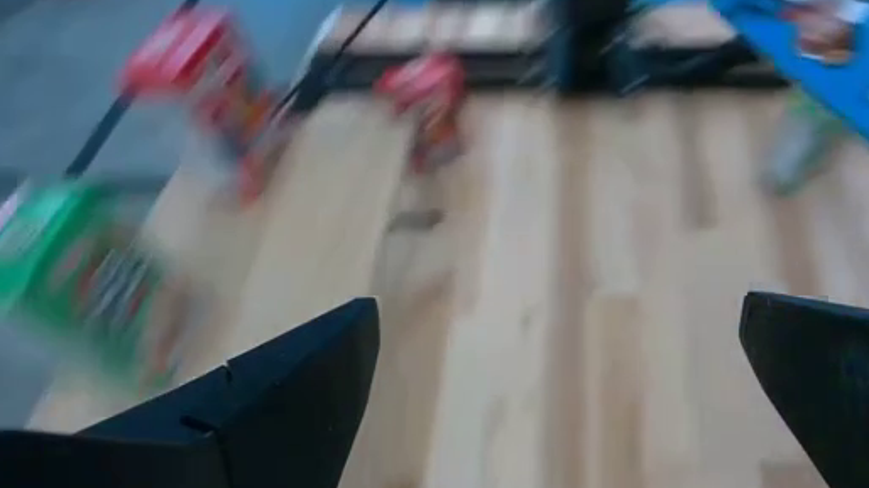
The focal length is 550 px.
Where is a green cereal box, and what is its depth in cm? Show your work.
Location: (61, 272)
Endpoints: (56, 340), (112, 215)
Apparent size = sqrt((112 - 56)**2 + (340 - 215)**2) = 137 px
Real size ~ 6.9 cm
Distance = focal length * real size / apparent size = 550 * 6.9 / 137 = 27.7 cm
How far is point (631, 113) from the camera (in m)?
0.68
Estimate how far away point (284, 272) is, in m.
0.39
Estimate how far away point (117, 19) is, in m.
2.53
